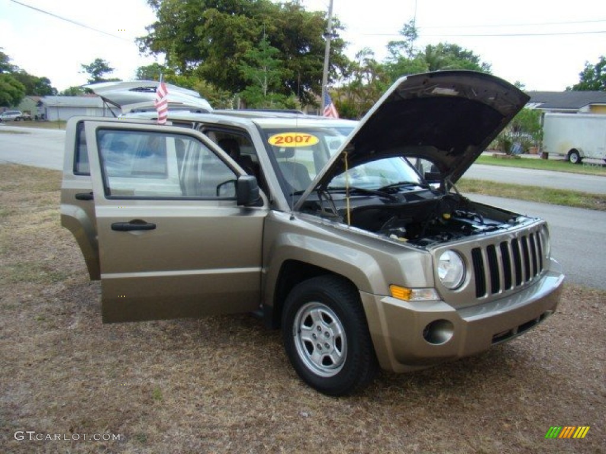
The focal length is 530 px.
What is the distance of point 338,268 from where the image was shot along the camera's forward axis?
327 cm

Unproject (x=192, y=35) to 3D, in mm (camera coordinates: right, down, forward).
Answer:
(-6202, -10758, 30062)

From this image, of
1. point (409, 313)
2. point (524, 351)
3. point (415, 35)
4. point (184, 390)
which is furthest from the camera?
point (415, 35)

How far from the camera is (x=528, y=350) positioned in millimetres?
4223

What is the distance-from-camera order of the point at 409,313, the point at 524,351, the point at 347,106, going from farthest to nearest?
the point at 347,106 > the point at 524,351 > the point at 409,313

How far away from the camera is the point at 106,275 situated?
3.56 meters

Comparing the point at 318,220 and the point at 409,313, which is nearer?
the point at 409,313

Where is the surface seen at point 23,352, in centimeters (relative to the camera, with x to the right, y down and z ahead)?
(-212, 95, 405)

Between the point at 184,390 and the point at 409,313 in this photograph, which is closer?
the point at 409,313

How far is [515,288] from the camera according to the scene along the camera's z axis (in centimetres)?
346

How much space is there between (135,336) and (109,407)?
110 cm

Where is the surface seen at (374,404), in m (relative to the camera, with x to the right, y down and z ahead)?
(0.46, 1.13, 3.41)

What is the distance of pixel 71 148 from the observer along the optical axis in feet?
15.5

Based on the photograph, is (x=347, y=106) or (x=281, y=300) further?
(x=347, y=106)

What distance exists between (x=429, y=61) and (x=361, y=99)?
19.0 metres

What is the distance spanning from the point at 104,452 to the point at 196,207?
163 cm

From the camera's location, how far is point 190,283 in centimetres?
376

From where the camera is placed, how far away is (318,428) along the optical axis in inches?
123

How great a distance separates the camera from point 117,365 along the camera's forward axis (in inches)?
153

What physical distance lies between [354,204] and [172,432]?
2012 mm

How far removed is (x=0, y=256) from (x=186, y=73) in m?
26.0

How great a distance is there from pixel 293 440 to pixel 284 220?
1.43 metres

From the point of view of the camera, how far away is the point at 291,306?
11.9 feet
